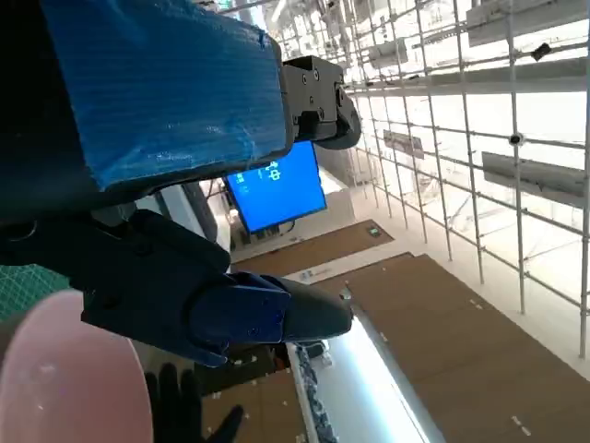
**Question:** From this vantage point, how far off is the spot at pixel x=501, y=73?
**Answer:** 2.5 m

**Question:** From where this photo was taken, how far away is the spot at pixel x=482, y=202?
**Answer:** 3.3 m

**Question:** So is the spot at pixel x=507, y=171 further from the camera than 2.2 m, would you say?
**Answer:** yep

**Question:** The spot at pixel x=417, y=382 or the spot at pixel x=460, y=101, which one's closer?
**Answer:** the spot at pixel x=417, y=382

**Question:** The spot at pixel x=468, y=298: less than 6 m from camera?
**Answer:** yep

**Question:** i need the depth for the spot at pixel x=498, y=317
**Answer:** 2.6 m

